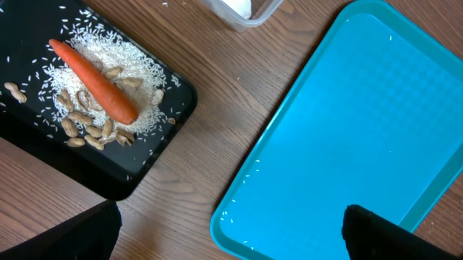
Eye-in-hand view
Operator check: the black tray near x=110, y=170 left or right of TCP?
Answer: left
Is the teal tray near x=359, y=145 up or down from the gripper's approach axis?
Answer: down
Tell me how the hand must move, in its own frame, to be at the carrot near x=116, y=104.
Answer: 137 mm left / 22 mm down / 192 mm forward
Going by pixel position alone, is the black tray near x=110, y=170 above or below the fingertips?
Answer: above
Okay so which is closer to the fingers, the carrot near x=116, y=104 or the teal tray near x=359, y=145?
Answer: the carrot
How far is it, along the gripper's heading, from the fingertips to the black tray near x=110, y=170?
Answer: ~199 mm
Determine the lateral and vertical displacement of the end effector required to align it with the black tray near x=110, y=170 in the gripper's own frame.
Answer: 172 mm left / 122 mm down
